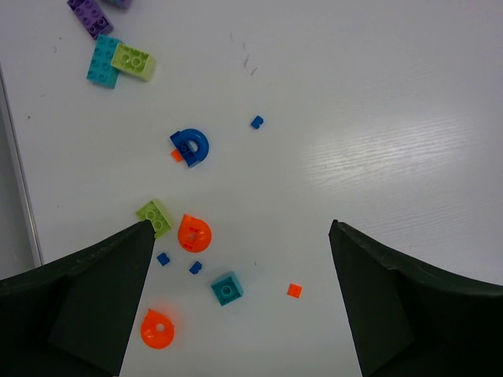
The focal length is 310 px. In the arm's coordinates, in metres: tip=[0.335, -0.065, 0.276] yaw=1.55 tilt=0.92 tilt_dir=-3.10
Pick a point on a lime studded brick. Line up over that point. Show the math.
Lime studded brick: at (154, 212)
Spot straight below the gripper: (265, 211)
Offset right in the image ≈ -0.147 m
Offset up in the image ≈ 0.001 m
Image right, in the arm's axes = (cos(yaw), sin(yaw)) = (cos(1.55), sin(1.55)) = (0.021, 1.000)
Image up, in the arm's axes = (-sin(yaw), cos(yaw)) = (-1.000, 0.021)
Move = offset right × image right + offset up × image up = -0.147 × (0.021, 1.000) + 0.001 × (-1.000, 0.021) = (-0.004, -0.147) m
Target = tip + move = (0.335, -0.065) + (-0.004, -0.147) = (0.331, -0.212) m
Distance to move = √((-0.004)² + (-0.147)²) = 0.147 m
Lined up before the move (within 0.02 m)? 0.147 ≥ 0.02, so no
